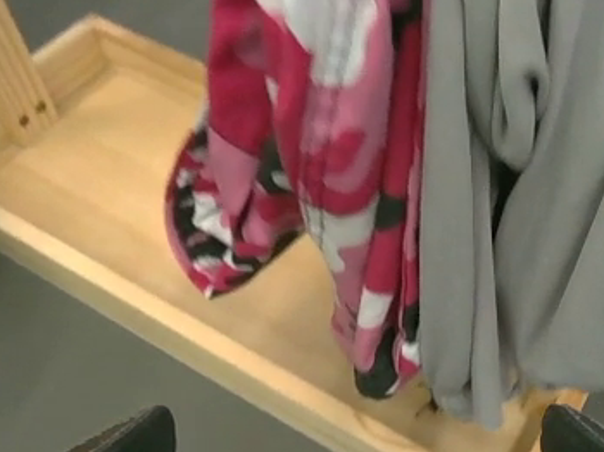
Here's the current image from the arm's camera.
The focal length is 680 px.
> Where should a highlight box go to cover the grey garment at 575,18, right or left?
right
> Suppose the arm on whichever side of the frame is closer handles the grey garment at 575,18. Is that the right-side arm?
yes
